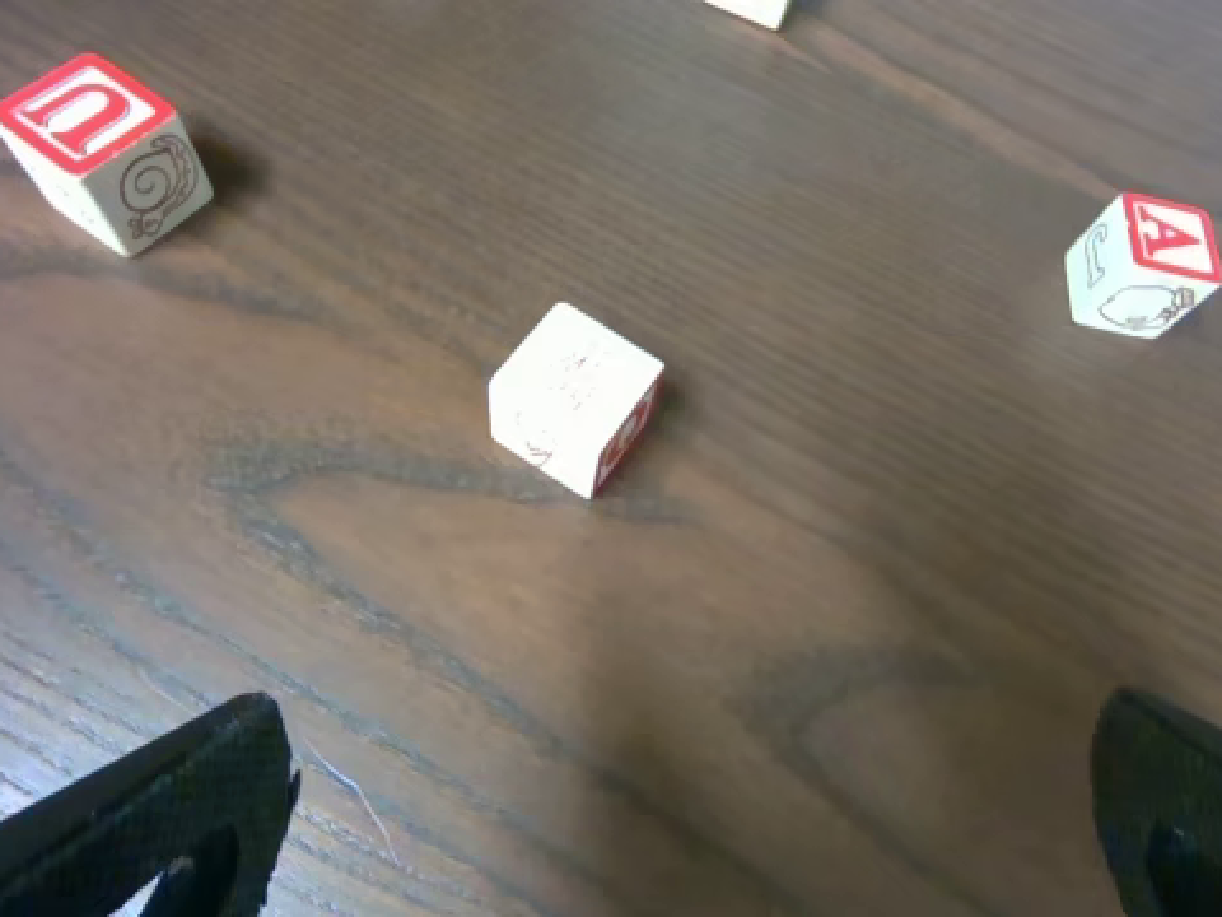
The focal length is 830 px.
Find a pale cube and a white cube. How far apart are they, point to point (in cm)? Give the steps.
Pale cube: pixel (1146, 263), depth ≈ 23.9 cm
White cube: pixel (92, 136), depth ≈ 19.4 cm
Difference across the image ≈ 27.6 cm
Depth difference = 23.9 − 19.4 = 4.5 cm
Straight-line distance = √(difference across the image² + depth difference²) = √(27.6² + 4.5²) = 28.0 cm
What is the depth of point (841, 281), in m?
0.252
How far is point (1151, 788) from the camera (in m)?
0.079
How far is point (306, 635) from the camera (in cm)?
18.3
